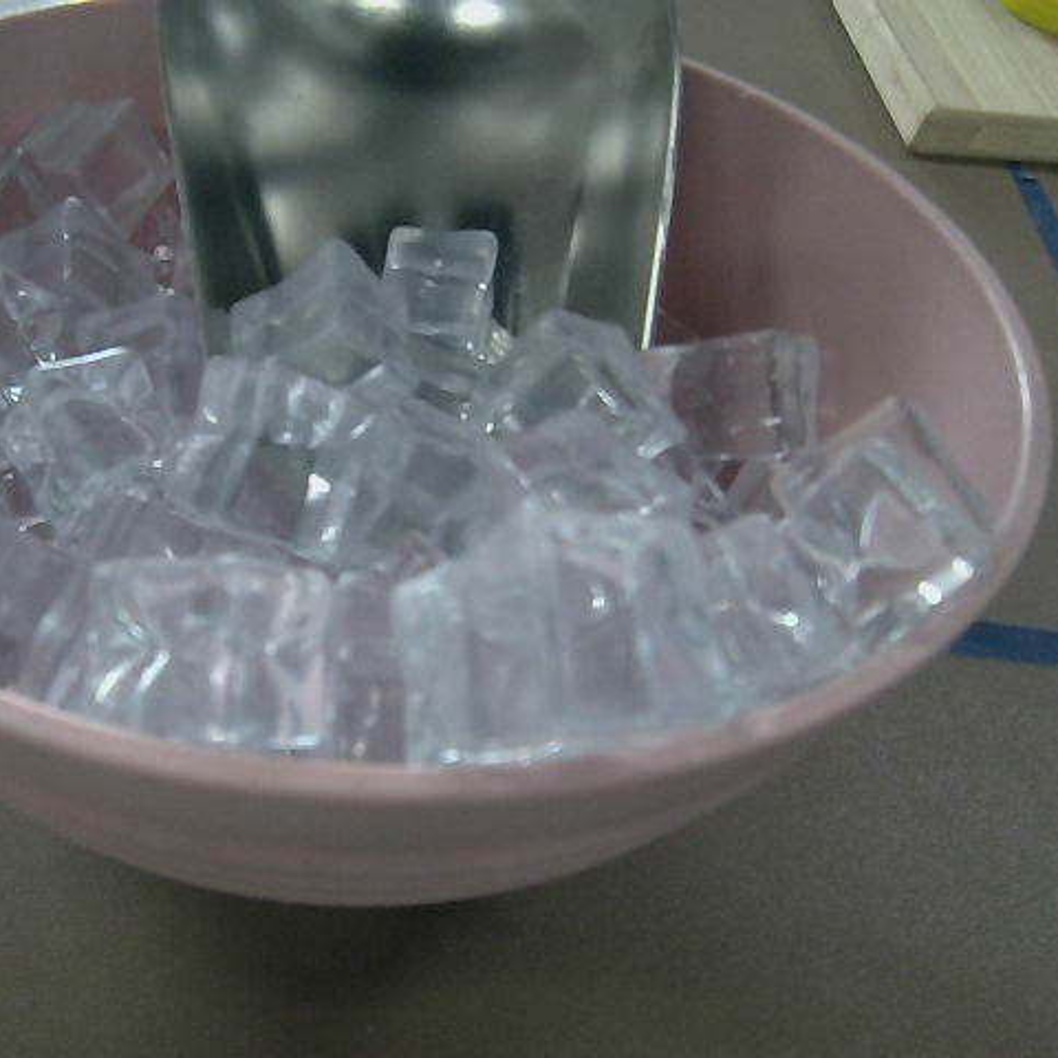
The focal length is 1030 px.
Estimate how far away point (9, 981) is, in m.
0.184
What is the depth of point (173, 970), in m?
0.188
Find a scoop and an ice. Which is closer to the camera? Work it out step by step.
Scoop: pixel (329, 120), depth ≈ 19.0 cm
Ice: pixel (197, 651), depth ≈ 14.4 cm
Depths: 14.4 < 19.0
Closer to the camera: ice
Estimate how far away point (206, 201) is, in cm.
19.1
